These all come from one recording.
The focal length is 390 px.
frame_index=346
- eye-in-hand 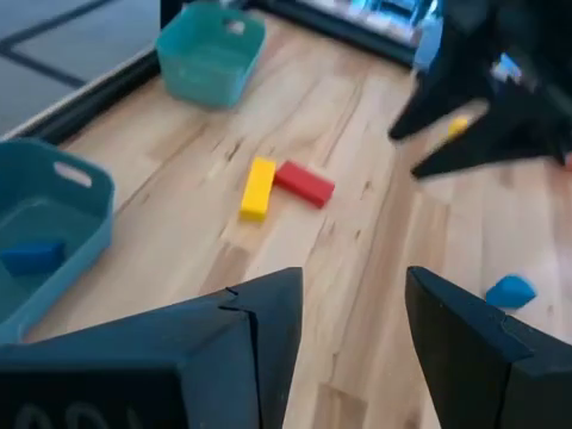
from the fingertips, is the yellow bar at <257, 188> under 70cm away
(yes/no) Yes
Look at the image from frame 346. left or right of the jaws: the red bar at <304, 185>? left
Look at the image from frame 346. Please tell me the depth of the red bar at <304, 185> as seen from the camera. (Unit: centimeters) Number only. 40.8
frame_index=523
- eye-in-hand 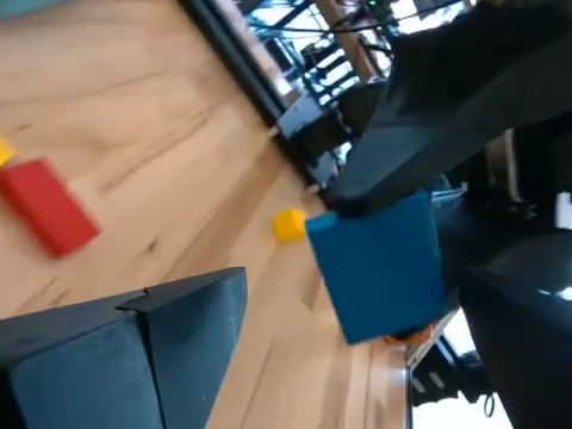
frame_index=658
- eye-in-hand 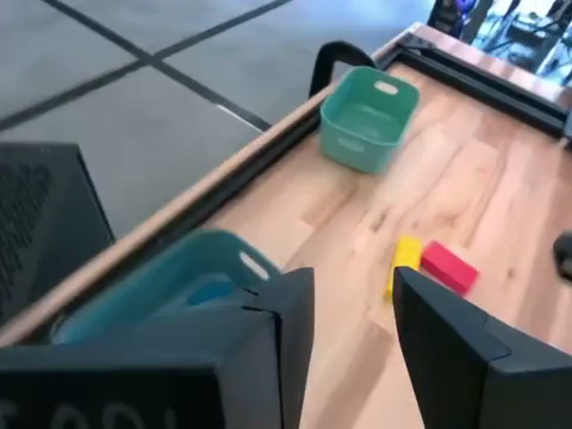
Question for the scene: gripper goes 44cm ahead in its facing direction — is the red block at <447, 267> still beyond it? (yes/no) No
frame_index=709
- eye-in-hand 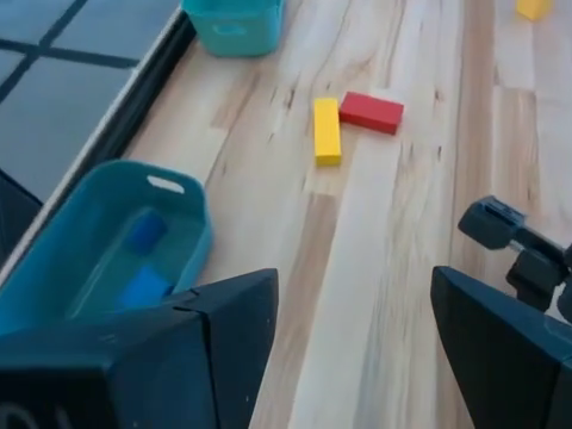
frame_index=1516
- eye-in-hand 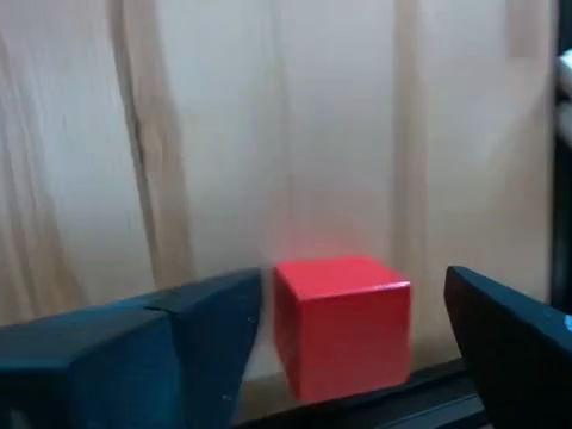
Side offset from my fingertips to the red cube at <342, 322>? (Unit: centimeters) left 0.4
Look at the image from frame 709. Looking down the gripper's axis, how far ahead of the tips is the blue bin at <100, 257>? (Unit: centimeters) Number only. 19.3
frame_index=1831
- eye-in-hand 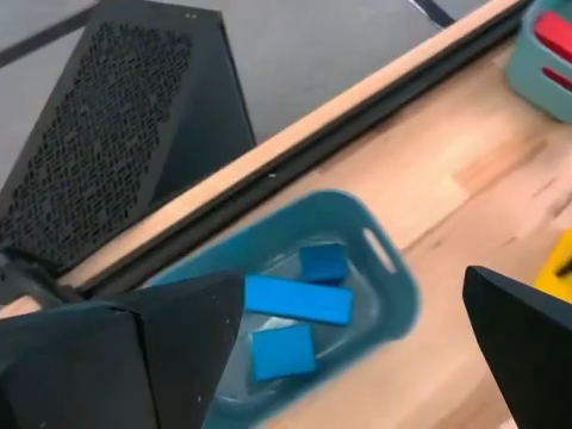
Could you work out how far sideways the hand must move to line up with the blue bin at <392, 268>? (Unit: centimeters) right 3.9
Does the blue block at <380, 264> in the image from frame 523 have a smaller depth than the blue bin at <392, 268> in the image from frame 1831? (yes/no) Yes
